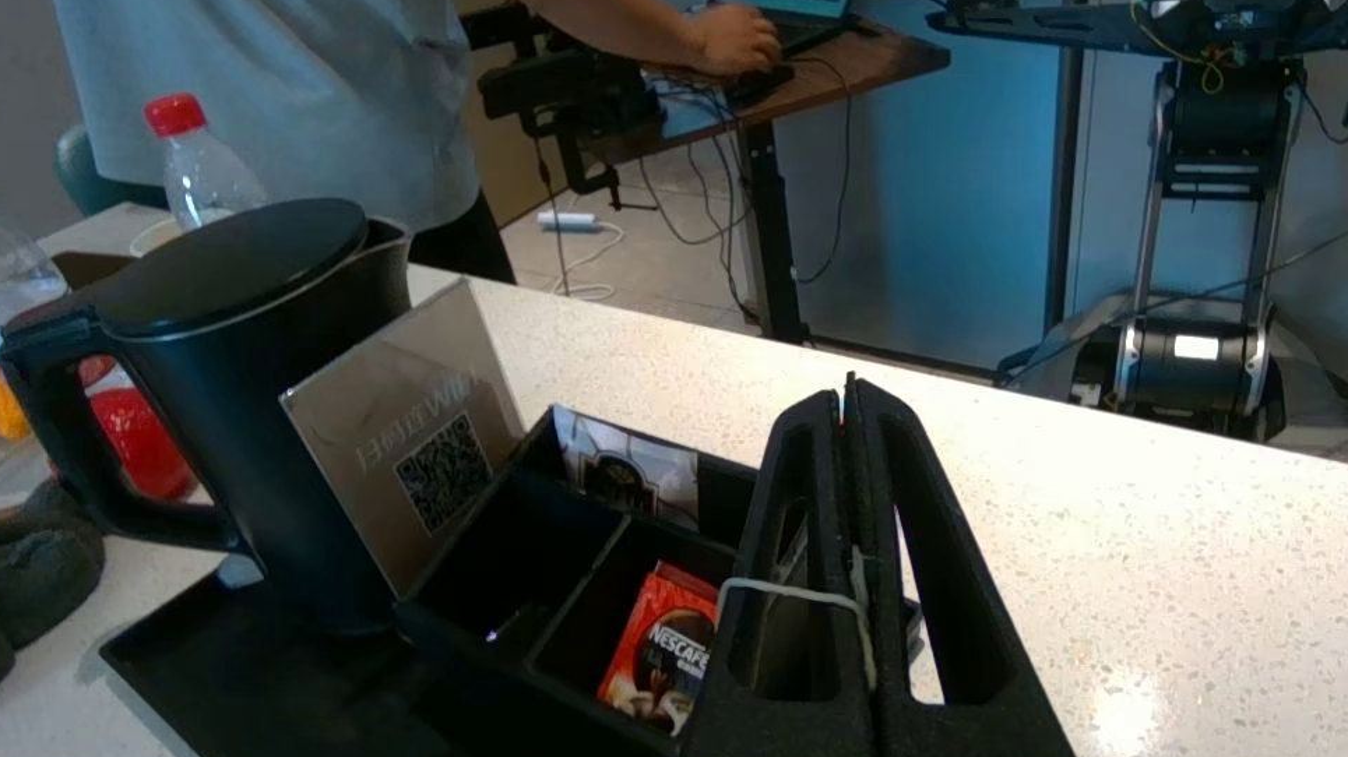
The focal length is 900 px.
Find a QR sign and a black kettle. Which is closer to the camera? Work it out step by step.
QR sign: at (447, 474), depth ≈ 43.9 cm
Black kettle: at (224, 317), depth ≈ 36.3 cm
Comparison: 36.3 < 43.9
Closer to the camera: black kettle
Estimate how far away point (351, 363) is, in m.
0.379
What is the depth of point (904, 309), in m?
1.830
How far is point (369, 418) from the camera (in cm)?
39.3
